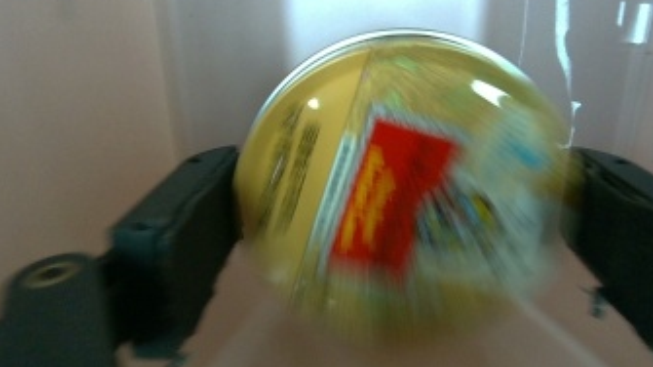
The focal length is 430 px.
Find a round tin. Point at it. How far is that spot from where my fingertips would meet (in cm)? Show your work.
Where the fingertips would meet: at (395, 166), depth ≈ 11.2 cm
Round tin: at (404, 157), depth ≈ 6.7 cm
Forward = object depth - fingertip depth = 6.7 - 11.2 = -4.5 cm
Right of the fingertips ≈ -0.2 cm
Down from the fingertips ≈ -0.4 cm
Straight-line distance = √(forward² + right² + down²) = √((-4.5)² + (-0.2)² + (-0.4)²) = 4.5 cm
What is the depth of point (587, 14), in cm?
12.1
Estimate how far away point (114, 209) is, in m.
0.141
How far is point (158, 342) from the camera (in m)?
0.062
